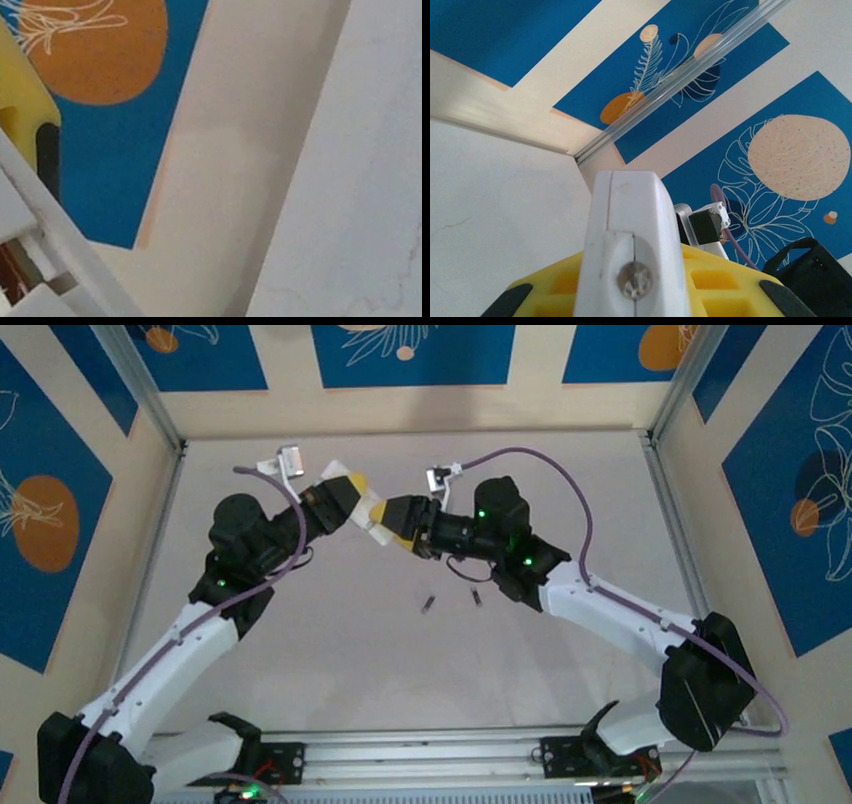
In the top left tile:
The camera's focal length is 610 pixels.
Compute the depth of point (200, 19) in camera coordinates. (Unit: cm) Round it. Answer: ~66 cm
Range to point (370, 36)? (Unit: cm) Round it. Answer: ~61 cm
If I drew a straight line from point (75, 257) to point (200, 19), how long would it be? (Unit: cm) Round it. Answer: ~61 cm
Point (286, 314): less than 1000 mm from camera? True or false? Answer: true
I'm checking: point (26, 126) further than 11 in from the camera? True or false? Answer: false
